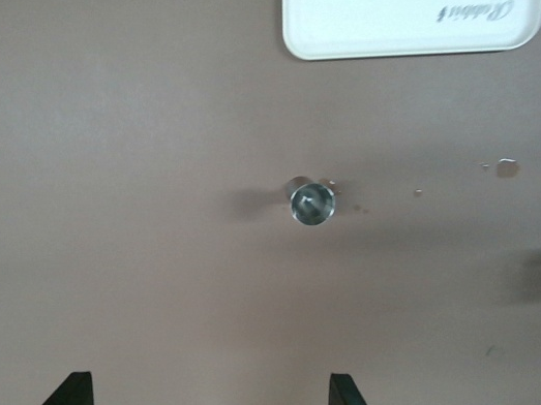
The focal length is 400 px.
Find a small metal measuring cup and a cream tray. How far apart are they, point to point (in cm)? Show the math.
Small metal measuring cup: pixel (312, 200), depth ≈ 45.2 cm
Cream tray: pixel (409, 23), depth ≈ 48.6 cm
Gap in the image plane ≈ 25.5 cm
Depth gap = 48.6 - 45.2 = 3.4 cm
Distance = √(gap in the image plane² + depth gap²) = √(25.5² + 3.4²) = 25.7 cm
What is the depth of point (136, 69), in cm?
51.0
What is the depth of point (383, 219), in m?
0.554
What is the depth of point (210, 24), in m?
0.495
